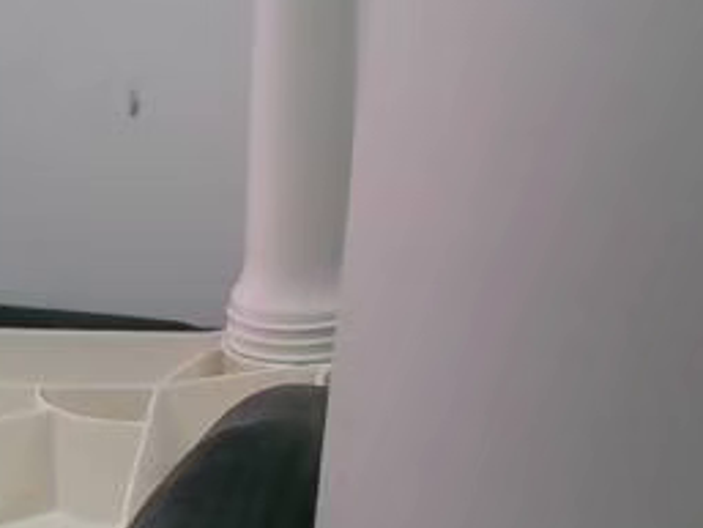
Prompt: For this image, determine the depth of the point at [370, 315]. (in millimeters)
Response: Looks like 59 mm.

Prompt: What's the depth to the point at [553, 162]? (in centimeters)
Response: 5.4 cm.

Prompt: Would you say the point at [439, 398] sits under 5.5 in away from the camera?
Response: Yes

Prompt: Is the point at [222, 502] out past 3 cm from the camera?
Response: Yes

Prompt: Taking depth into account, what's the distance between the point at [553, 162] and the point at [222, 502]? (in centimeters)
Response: They're about 2.8 cm apart.

